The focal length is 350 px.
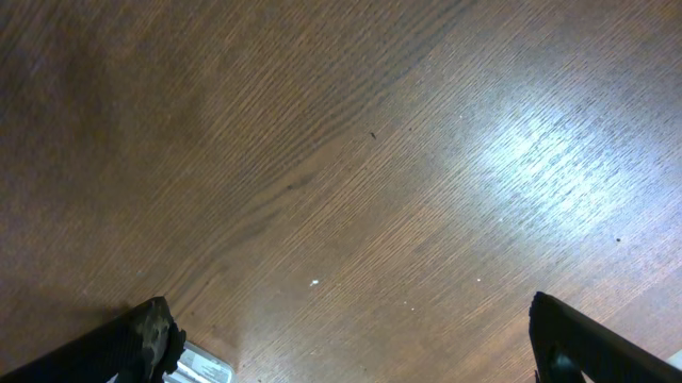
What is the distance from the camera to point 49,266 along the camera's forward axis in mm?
254

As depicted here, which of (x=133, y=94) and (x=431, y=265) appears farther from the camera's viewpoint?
(x=431, y=265)

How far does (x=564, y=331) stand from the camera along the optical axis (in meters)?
0.079

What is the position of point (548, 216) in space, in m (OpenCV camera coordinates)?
(0.164, 0.021, 0.268)

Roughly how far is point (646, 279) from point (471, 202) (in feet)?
0.602

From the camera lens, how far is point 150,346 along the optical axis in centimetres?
8.4

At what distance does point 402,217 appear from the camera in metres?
0.259

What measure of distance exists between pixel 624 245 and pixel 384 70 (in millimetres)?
248

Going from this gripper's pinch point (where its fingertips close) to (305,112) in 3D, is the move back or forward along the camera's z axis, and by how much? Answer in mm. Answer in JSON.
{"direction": "forward", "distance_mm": 133}

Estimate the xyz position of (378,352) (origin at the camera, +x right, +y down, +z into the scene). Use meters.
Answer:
(0.036, 0.144, 0.304)

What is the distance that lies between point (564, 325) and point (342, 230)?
0.613ft

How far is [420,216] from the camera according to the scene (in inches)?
10.24

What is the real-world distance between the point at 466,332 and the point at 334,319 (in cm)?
11.8

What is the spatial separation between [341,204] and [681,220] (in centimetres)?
27.7

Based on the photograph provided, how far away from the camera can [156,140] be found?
22.8 cm

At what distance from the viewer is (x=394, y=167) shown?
24.5 centimetres

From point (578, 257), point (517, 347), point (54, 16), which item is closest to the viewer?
point (54, 16)

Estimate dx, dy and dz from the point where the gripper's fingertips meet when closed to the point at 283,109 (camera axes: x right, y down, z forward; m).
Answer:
(-0.035, -0.088, 0.132)

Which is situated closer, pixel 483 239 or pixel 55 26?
pixel 55 26

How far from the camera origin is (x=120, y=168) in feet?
0.763

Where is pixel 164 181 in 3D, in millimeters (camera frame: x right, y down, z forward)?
(-119, -6, 238)

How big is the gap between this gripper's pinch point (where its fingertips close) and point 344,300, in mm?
195

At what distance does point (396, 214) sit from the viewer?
0.847ft

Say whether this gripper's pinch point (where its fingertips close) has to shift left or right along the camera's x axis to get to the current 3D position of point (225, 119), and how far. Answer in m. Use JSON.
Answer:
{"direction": "left", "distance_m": 0.073}

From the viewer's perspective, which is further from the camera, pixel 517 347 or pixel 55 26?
pixel 517 347

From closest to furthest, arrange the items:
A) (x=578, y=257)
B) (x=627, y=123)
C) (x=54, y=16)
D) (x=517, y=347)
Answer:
(x=54, y=16) < (x=627, y=123) < (x=578, y=257) < (x=517, y=347)

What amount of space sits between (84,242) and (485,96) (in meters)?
0.302
